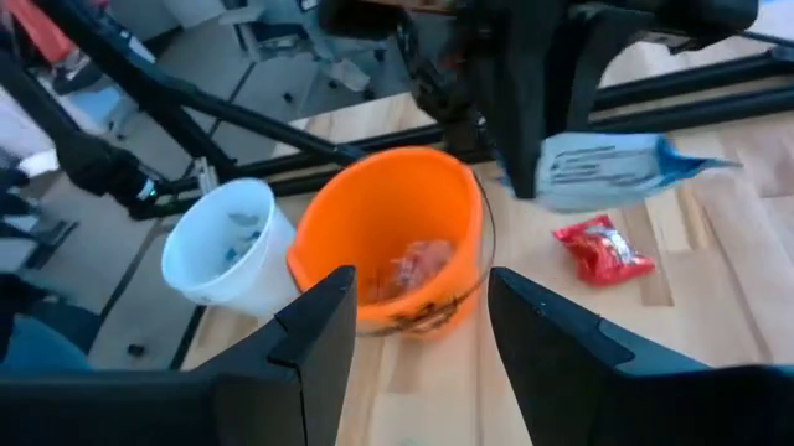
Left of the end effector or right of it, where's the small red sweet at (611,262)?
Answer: Right.
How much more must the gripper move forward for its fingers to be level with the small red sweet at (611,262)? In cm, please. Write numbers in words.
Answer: Twenty-two centimetres.
